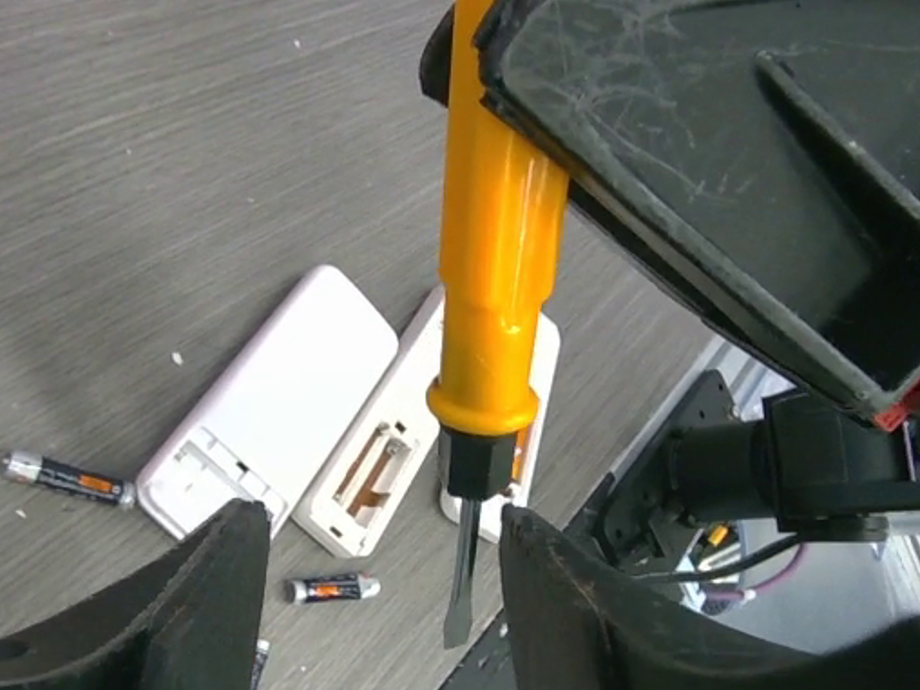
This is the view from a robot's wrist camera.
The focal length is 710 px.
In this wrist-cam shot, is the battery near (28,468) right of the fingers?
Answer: No
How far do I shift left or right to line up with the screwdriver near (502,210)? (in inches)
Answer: 0.7 inches right
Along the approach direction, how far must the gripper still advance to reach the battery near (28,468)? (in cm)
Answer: 5.9 centimeters
